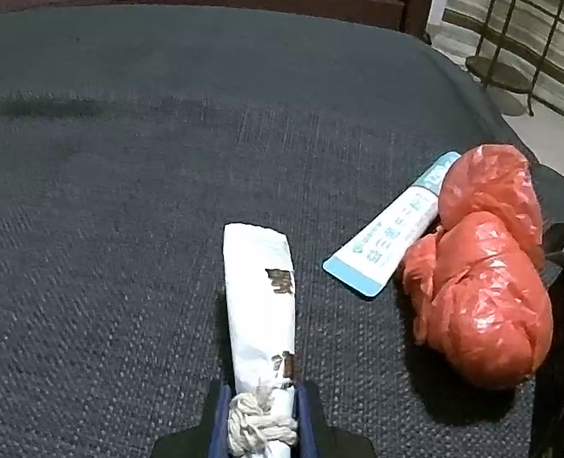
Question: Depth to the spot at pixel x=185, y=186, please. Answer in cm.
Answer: ~20.3 cm

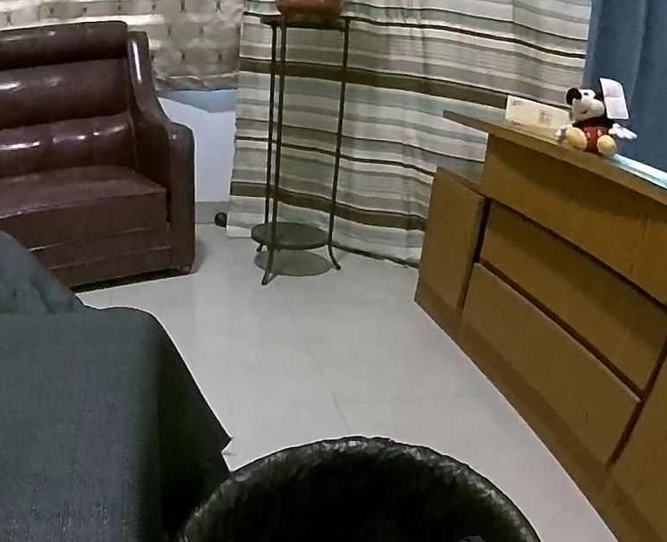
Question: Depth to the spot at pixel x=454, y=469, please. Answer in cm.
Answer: ~35.5 cm

